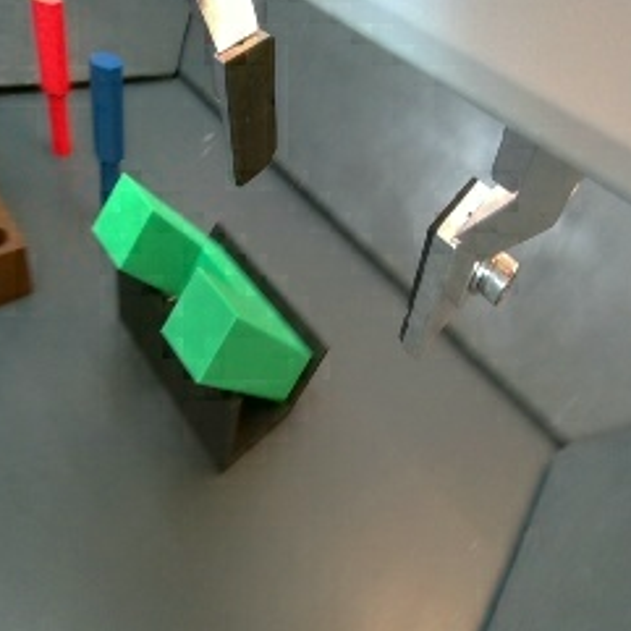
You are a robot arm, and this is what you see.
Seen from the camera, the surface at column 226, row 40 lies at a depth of 13.5 centimeters.
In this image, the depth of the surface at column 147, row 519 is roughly 21.2 centimeters.
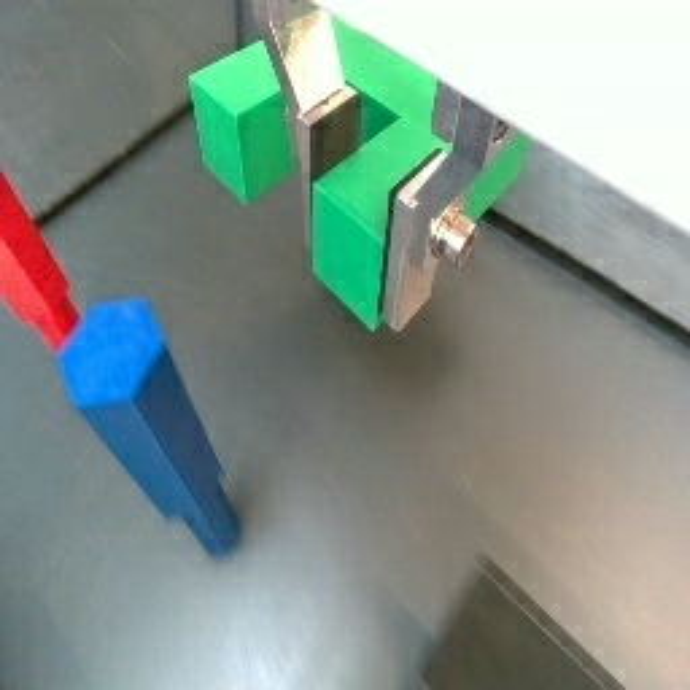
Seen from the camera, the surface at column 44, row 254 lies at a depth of 15.6 centimeters.
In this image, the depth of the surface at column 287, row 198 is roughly 26.2 centimeters.
